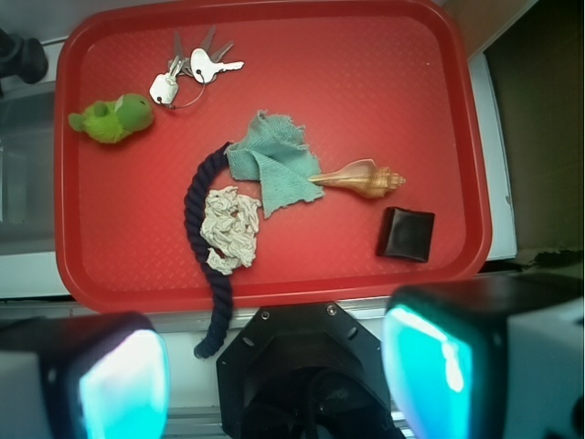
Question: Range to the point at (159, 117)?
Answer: 287 millimetres

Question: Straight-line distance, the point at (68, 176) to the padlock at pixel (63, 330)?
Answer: Not in view

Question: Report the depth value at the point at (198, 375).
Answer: 273 millimetres

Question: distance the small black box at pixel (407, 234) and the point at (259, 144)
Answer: 151 millimetres

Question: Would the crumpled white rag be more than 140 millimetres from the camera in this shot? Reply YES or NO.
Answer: YES

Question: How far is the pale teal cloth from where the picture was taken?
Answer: 259 millimetres

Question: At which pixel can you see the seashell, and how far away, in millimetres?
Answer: (361, 178), 268 millimetres

